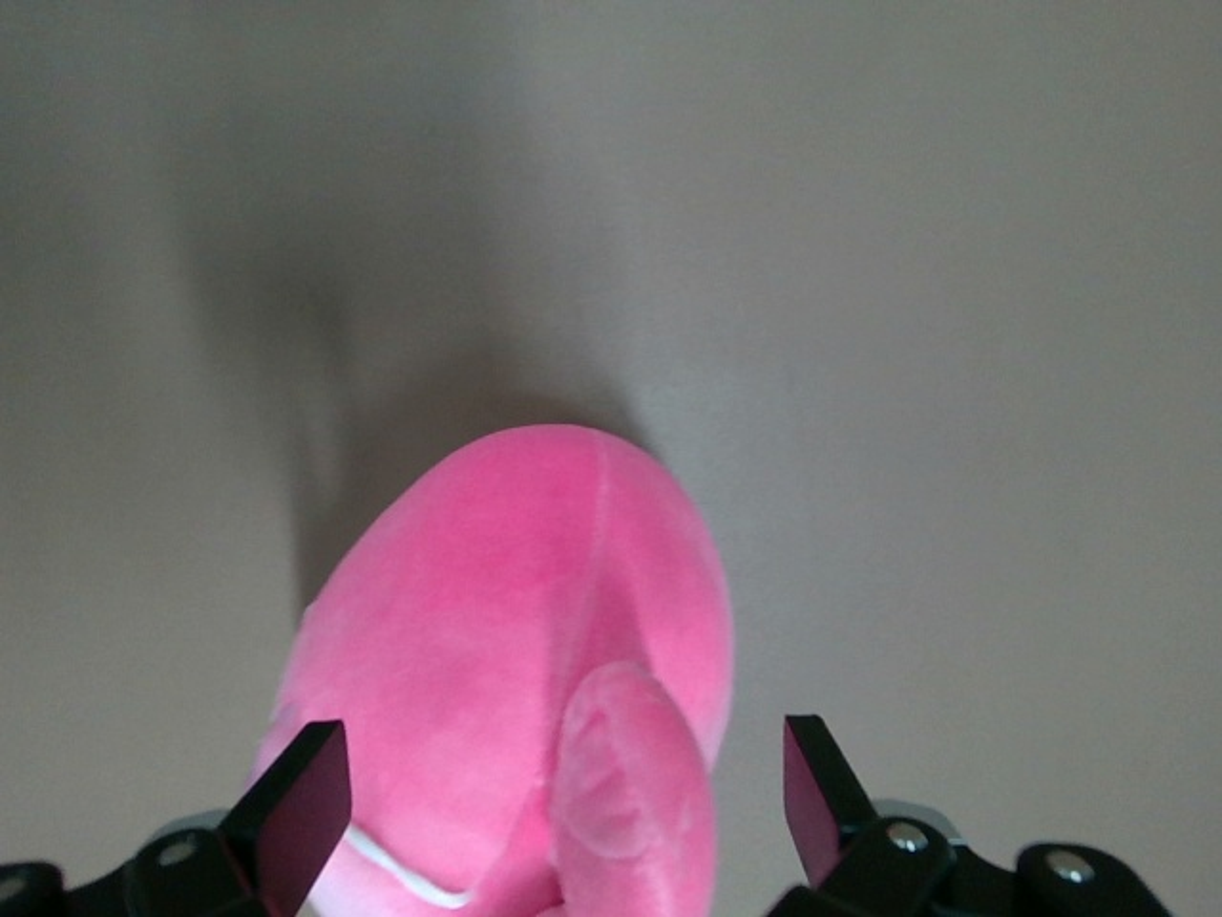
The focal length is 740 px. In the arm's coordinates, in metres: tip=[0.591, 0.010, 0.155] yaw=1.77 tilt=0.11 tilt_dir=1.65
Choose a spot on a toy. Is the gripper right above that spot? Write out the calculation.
Toy: pixel (508, 652)
Spot straight below the gripper: (567, 730)
Offset right in the image ≈ -0.013 m
Offset up in the image ≈ 0.012 m
Image right, in the arm's axes = (cos(yaw), sin(yaw)) = (cos(1.77), sin(1.77)) = (-0.198, 0.980)
Image up, in the arm's axes = (-sin(yaw), cos(yaw)) = (-0.980, -0.198)
Move = offset right × image right + offset up × image up = -0.013 × (-0.198, 0.980) + 0.012 × (-0.980, -0.198) = (-0.009, -0.015) m
Target = tip + move = (0.591, 0.010) + (-0.009, -0.015) = (0.582, -0.005) m
Length of the move = √((-0.009)² + (-0.015)²) = 0.017 m
Lined up (within 0.02 m)? 0.017 < 0.02, so yes
